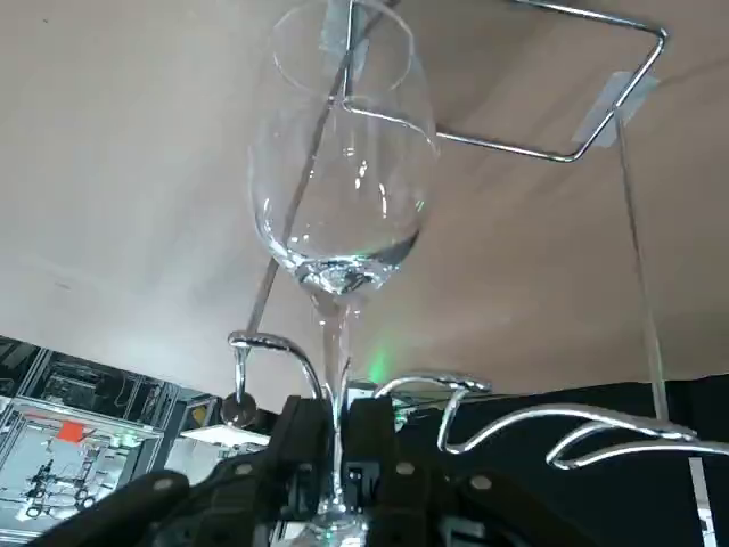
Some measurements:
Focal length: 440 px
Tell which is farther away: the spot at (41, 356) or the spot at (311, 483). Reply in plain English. The spot at (41, 356).
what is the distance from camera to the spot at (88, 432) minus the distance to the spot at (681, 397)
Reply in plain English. Depth difference is 3784mm.
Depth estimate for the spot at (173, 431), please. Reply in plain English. 4942mm from the camera.
